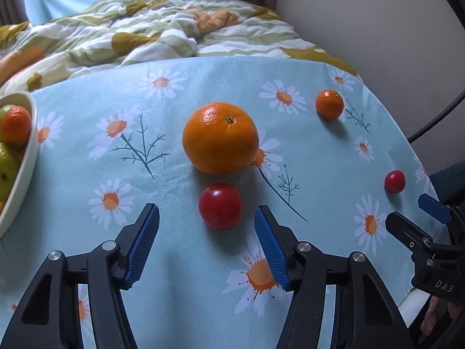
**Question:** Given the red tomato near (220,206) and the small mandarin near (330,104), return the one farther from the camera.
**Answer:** The small mandarin.

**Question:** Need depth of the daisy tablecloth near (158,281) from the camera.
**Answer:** 11.7 cm.

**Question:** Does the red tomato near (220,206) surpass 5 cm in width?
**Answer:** No.

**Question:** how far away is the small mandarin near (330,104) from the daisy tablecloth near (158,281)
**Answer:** 24.2 cm.

